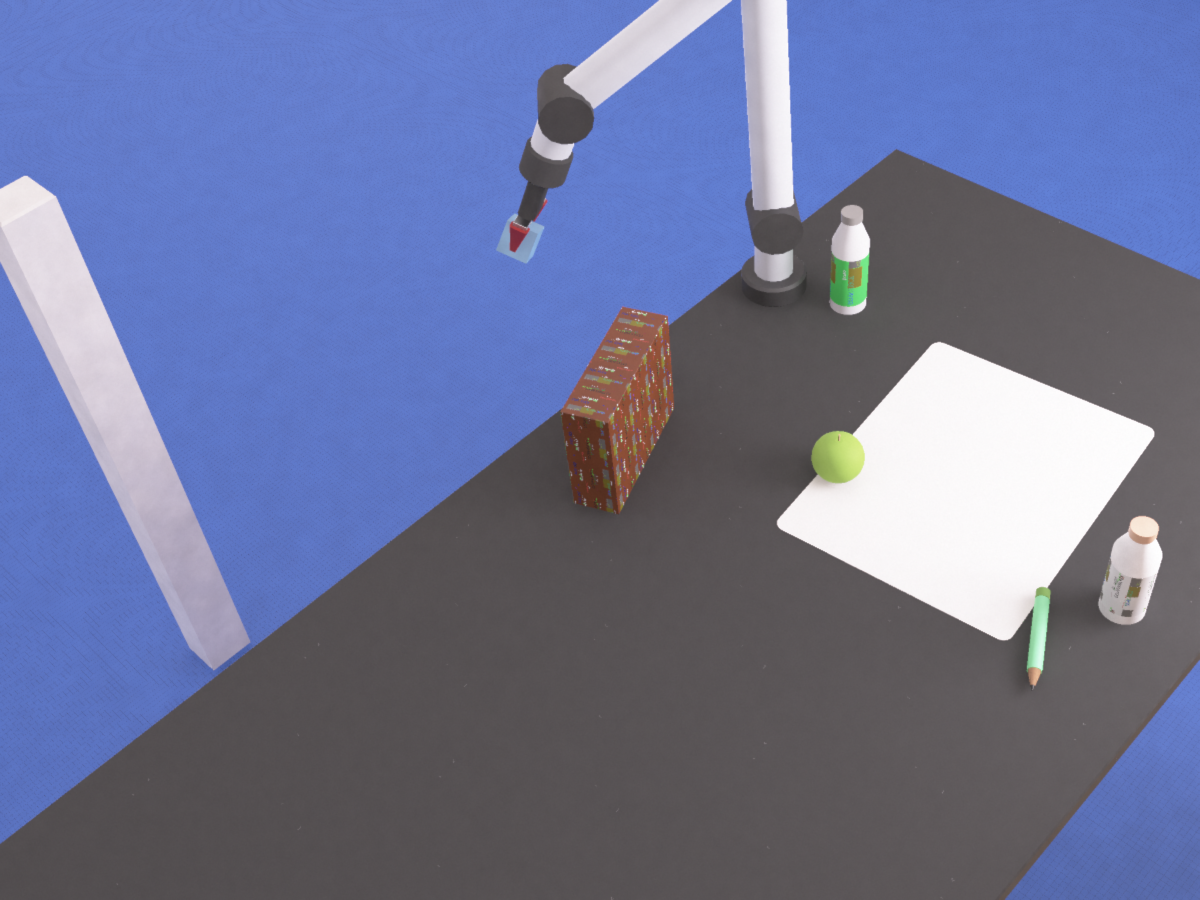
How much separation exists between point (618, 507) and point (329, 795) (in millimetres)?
514

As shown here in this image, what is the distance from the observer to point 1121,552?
1637mm

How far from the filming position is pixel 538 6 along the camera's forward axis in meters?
4.603

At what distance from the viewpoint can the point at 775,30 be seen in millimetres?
1833

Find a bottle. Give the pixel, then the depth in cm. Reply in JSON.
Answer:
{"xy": [849, 263], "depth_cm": 204.6}

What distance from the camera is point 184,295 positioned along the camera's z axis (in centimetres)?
375.1

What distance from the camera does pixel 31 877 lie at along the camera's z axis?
1597 mm

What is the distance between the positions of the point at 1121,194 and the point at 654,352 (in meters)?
2.282

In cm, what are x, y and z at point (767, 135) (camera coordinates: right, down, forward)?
(22.3, -41.9, 194.3)

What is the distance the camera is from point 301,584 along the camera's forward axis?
305.0 cm

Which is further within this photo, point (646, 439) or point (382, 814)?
point (646, 439)

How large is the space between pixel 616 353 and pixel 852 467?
0.333m

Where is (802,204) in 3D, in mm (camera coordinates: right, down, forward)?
(527, -638, 3790)

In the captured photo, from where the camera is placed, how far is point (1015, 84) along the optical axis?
13.390ft

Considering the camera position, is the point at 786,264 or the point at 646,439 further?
the point at 786,264

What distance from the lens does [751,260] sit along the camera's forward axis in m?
2.163

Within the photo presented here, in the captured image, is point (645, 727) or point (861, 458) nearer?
point (645, 727)

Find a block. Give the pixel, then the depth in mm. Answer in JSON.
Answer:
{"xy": [526, 243], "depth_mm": 2056}

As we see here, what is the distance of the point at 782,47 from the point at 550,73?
305 millimetres
